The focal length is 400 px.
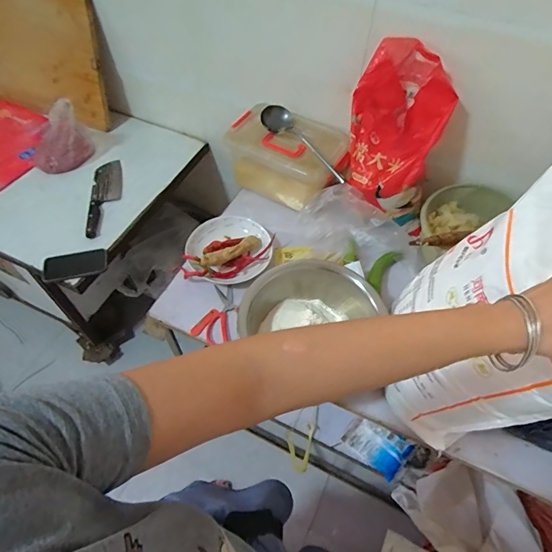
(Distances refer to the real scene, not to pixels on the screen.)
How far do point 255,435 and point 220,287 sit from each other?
69.7 cm

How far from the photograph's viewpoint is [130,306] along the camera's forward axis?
6.636 ft

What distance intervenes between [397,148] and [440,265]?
0.396 meters

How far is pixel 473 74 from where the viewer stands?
0.823m

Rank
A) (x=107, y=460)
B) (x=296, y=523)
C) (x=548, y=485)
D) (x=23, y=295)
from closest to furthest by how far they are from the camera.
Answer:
(x=107, y=460), (x=548, y=485), (x=296, y=523), (x=23, y=295)

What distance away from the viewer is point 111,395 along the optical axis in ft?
0.865

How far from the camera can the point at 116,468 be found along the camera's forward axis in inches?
9.70

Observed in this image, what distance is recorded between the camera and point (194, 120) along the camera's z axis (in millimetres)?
1544

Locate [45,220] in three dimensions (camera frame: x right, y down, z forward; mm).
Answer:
(-666, -160, 1148)

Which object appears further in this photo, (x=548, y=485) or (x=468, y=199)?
(x=468, y=199)

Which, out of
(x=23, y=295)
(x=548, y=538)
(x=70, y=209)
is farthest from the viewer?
(x=23, y=295)

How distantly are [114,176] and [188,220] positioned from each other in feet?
0.867

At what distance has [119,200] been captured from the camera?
1127 millimetres

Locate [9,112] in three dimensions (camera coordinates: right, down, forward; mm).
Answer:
(-931, -573, 1388)

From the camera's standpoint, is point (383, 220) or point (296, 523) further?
point (296, 523)

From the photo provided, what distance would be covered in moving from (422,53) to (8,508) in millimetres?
938

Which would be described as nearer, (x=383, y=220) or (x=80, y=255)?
(x=383, y=220)

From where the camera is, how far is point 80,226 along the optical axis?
109.2 cm

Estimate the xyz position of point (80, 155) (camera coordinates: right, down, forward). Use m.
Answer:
(-0.601, -0.370, 1.220)

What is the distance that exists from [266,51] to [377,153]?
2.597ft

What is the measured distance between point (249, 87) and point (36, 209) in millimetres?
873

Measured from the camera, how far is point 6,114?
1.396 m

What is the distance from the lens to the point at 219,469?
1.342m
